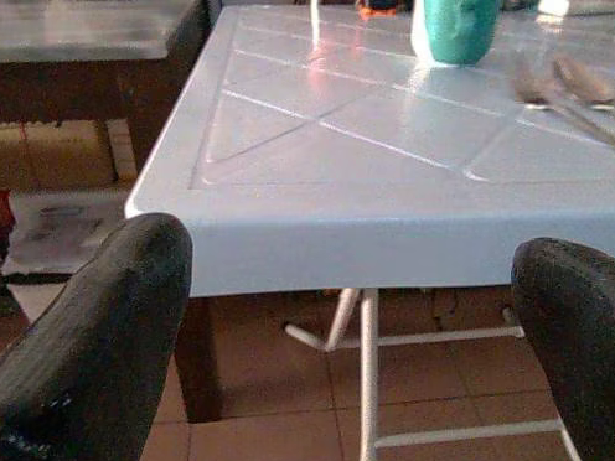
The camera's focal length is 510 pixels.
The nearer to the camera, of point <389, 212> and point <570, 345>, is point <570, 345>.
Between point <56, 158> and point <389, 212>, the distance is 104.2 cm.
The estimated distance from point <50, 177> to point <237, 208> is 103.1 cm.
Between point <237, 208> and point <50, 177>, the one closer to the camera is point <237, 208>.
Point <56, 158> has a depth from the camera of 108.2 cm.
Seen from the camera, point <339, 219> lies at a depth of 22.1 cm.
Point <588, 219> appears at a camera distance of 22.9 cm.
